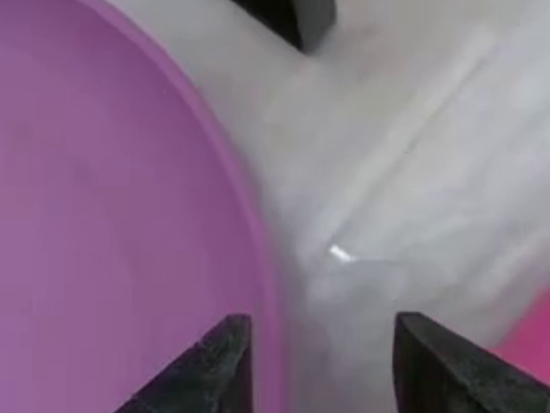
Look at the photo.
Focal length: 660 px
Seen from the camera, the point at (x=213, y=134) lies at a depth of 17.2 centimetres.
The point at (x=100, y=351) lies at a distance from the point at (x=389, y=286) of about 7.8 centimetres.
The camera is separated from the point at (x=100, y=351) by 17.2 centimetres.
distance from the point at (x=122, y=252) to the point at (x=217, y=1) is roughly 7.7 centimetres
